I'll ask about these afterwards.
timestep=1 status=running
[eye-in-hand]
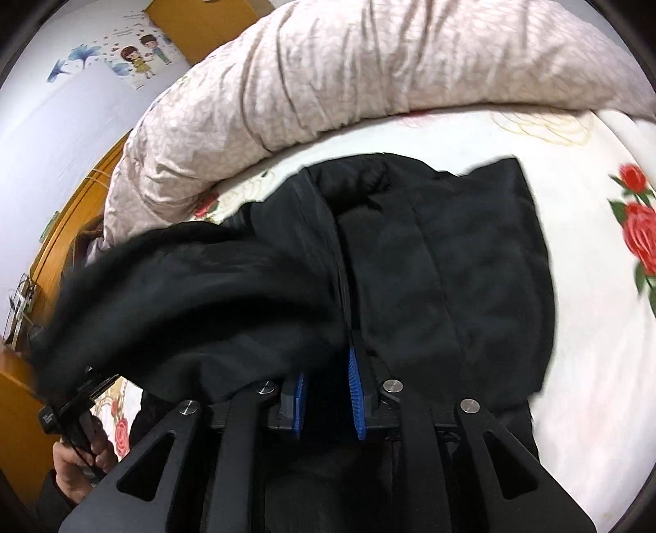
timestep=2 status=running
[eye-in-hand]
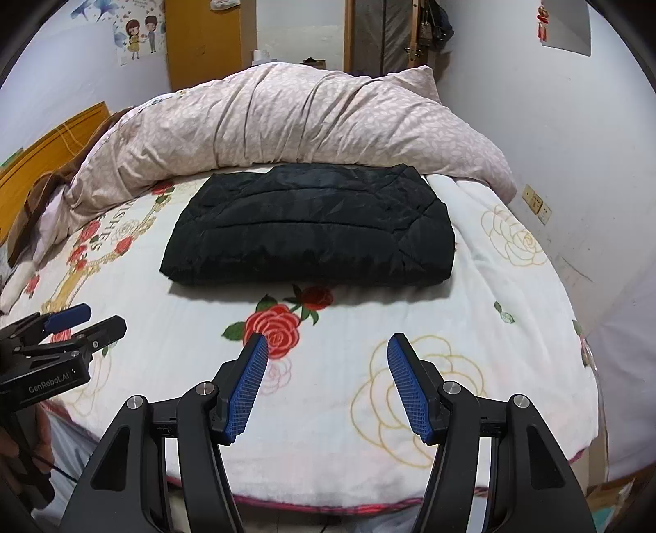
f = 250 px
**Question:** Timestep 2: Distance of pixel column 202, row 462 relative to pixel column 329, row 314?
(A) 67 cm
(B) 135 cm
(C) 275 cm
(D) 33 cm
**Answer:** D

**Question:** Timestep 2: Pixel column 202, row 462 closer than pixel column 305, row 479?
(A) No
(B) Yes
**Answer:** B

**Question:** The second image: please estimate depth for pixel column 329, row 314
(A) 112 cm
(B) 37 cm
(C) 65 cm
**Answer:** B

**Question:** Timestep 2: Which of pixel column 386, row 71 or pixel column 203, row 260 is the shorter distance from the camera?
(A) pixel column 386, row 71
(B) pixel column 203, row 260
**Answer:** B

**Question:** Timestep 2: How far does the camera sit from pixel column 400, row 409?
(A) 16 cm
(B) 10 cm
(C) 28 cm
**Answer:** C

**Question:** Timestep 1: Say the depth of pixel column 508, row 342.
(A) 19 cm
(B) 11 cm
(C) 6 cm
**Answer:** B

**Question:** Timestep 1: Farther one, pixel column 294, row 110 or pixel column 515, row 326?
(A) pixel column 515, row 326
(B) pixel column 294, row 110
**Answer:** B

